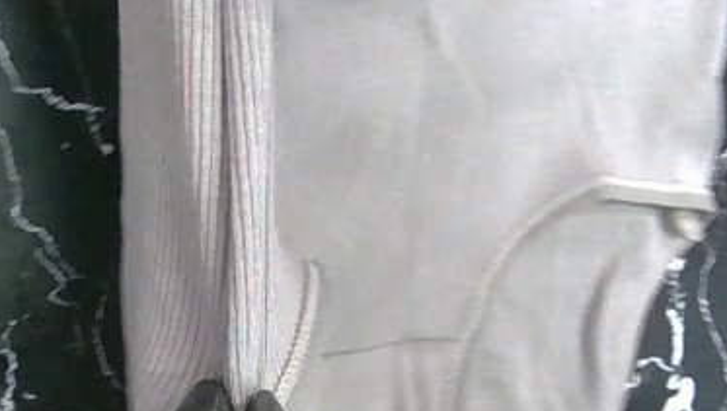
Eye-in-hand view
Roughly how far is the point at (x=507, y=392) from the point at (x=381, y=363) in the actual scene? Roughly 0.058 m.
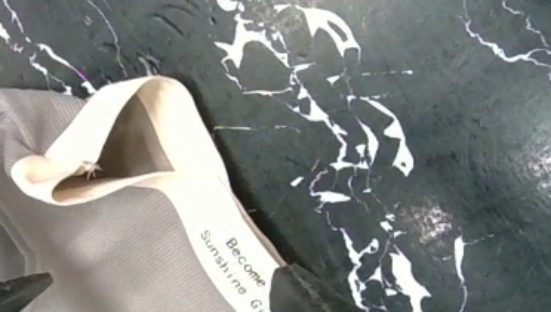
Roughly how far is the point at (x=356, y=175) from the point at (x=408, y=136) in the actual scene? Roughly 0.026 m.
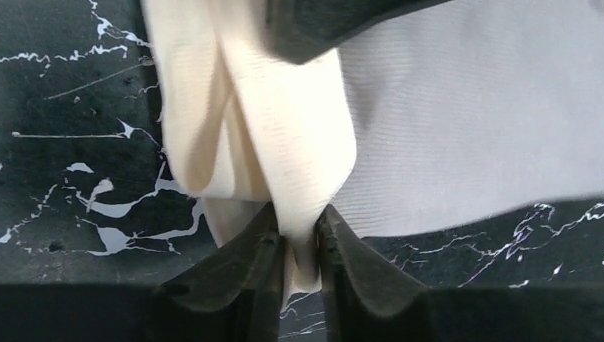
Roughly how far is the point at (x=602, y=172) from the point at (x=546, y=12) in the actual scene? Roughly 0.110 m.
